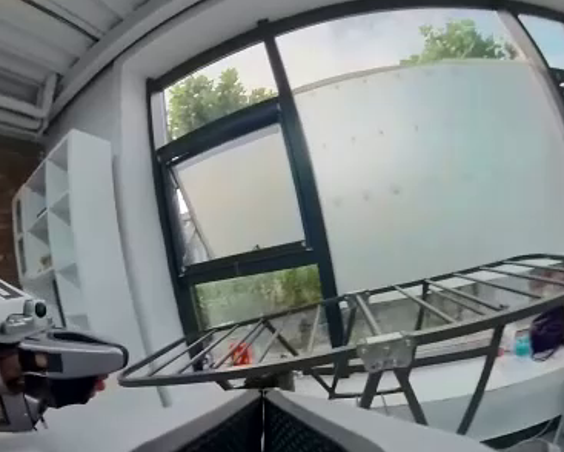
1. Compute the depth of the spot at pixel (325, 294) in camera coordinates. Give it in meters. Digits only.
1.09
2. how far away is the spot at pixel (211, 274) from the camera in this shot
Give it in meters. Digits only.
1.28
3. camera to the spot at pixel (306, 211) distance pls
Give it in meters. Digits only.
1.16
4. distance from the spot at pixel (306, 211) to the spot at pixel (106, 246)? Give it in meters. Digits only.
0.99
5. Report the depth value at the spot at pixel (149, 125). Give it in meters. Digits only.
1.46
6. Need the camera-distance difference: the spot at pixel (192, 126) minus the spot at pixel (228, 259). Give it in meters. Digits only.
0.25
7. Let me know whether the spot at pixel (106, 246) is farther from the camera than 0.45 m. Yes or no?
Yes
8. What's the 3D distance the spot at pixel (228, 259) to the spot at pixel (325, 294)? Give it in meters. Digits only.
0.56
